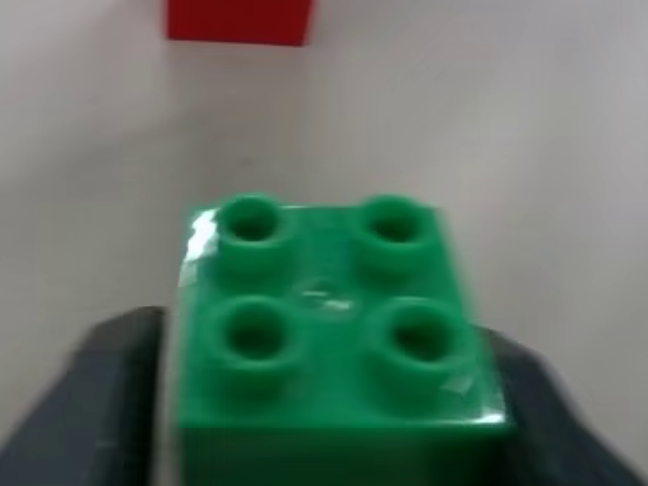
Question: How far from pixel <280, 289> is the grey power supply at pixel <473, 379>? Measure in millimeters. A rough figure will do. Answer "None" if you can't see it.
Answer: None

Question: Camera-wise, the green cube at pixel <326, 375> or pixel <279, 74>, which is closer? Answer "None" if you can't see it.
Answer: The green cube at pixel <326, 375> is closest.

Question: In this picture, how far from the camera is pixel <312, 314>? Measure in millimeters. A rough figure will do.
Answer: 78 millimetres.

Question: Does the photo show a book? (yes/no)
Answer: No

Question: Say whether pixel <481, 453> is located less than 34 millimetres from the camera that shot this. (yes/no)
Answer: No

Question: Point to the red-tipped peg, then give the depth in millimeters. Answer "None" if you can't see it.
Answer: None

